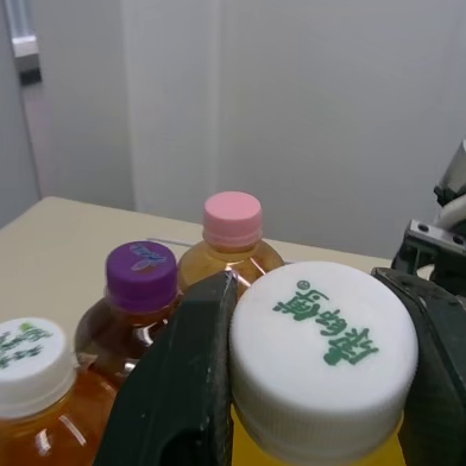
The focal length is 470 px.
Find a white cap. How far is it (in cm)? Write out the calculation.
Position in the image: (325, 350)
Edges: (231, 365), (415, 365)
Size in the image = 415 - 231 = 184 px
Actual size ≈ 2.9 cm
Depth = focal length × actual size / size in the image = 470 × 2.9 / 184 = 7.4 cm
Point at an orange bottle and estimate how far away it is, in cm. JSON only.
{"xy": [20, 445], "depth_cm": 15.9}
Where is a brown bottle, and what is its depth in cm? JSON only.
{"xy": [115, 332], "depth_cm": 20.6}
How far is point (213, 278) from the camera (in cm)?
9.0
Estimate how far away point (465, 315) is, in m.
0.075
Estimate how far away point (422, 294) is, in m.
0.083
